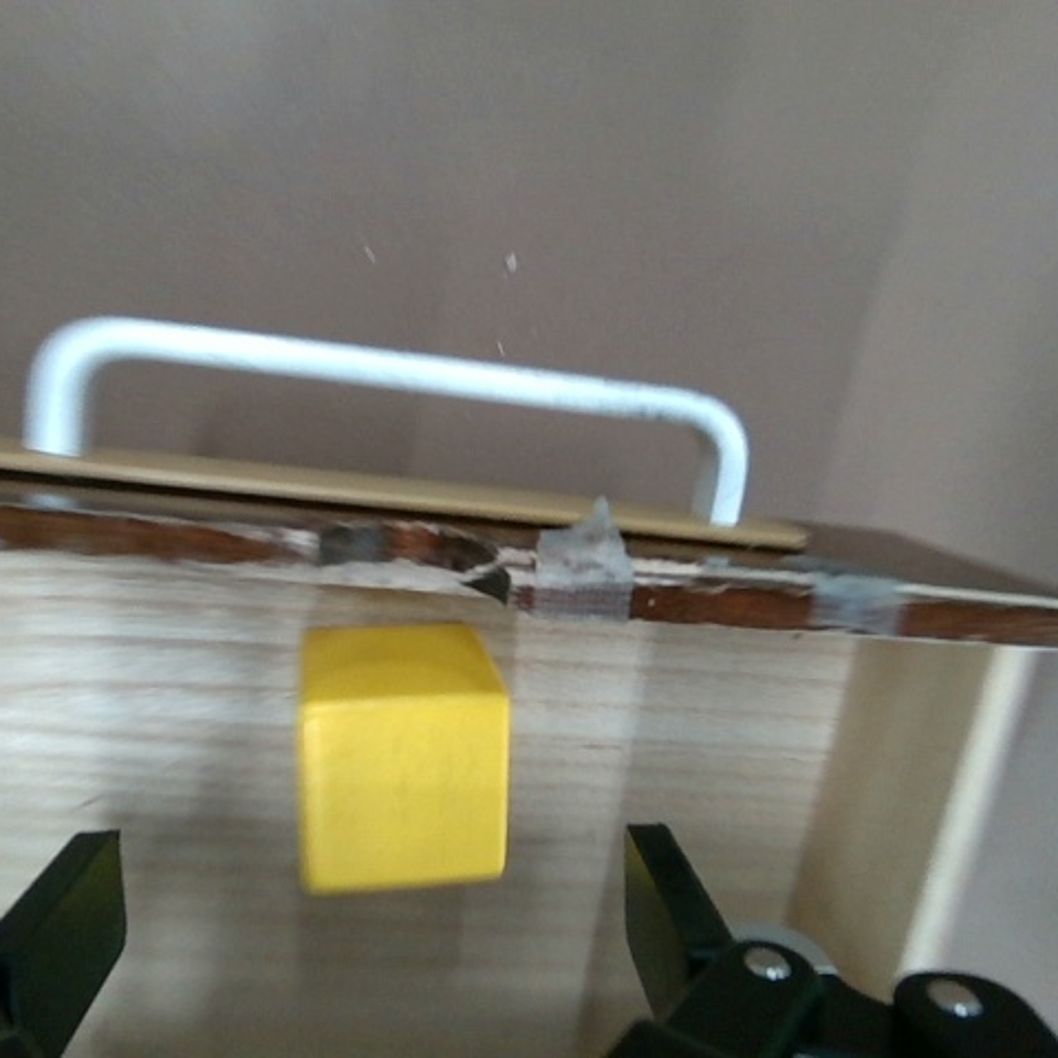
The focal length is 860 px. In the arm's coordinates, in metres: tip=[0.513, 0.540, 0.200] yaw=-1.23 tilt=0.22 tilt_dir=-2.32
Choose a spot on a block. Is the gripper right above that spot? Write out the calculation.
Block: pixel (402, 757)
Spot straight below the gripper: (371, 776)
Error right in the picture ≈ 0.007 m
Error up in the picture ≈ 0.004 m
Picture right, in the arm's axes = (cos(yaw), sin(yaw)) = (cos(-1.23), sin(-1.23)) = (0.334, -0.942)
Picture up, in the arm's axes = (-sin(yaw), cos(yaw)) = (0.942, 0.334)
Move = error right · picture right + error up · picture up = 0.007 · (0.334, -0.942) + 0.004 · (0.942, 0.334) = (0.006, -0.005) m
Goal = tip + move = (0.513, 0.540) + (0.006, -0.005) = (0.519, 0.535) m
Distance to move = √(0.006² + (-0.005)²) = 0.008 m
Lined up (within 0.02 m)? 0.008 < 0.02, so yes
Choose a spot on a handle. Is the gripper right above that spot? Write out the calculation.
Handle: pixel (384, 378)
Spot straight below the gripper: (371, 776)
Error right in the picture ≈ 0.007 m
Error up in the picture ≈ 0.081 m
Picture right, in the arm's axes = (cos(yaw), sin(yaw)) = (cos(-1.23), sin(-1.23)) = (0.334, -0.942)
Picture up, in the arm's axes = (-sin(yaw), cos(yaw)) = (0.942, 0.334)
Move = error right · picture right + error up · picture up = 0.007 · (0.334, -0.942) + 0.081 · (0.942, 0.334) = (0.079, 0.020) m
Goal = tip + move = (0.513, 0.540) + (0.079, 0.020) = (0.592, 0.560) m
Distance to move = √(0.079² + 0.020²) = 0.081 m
Lined up (within 0.02 m)? 0.081 ≥ 0.02, so no
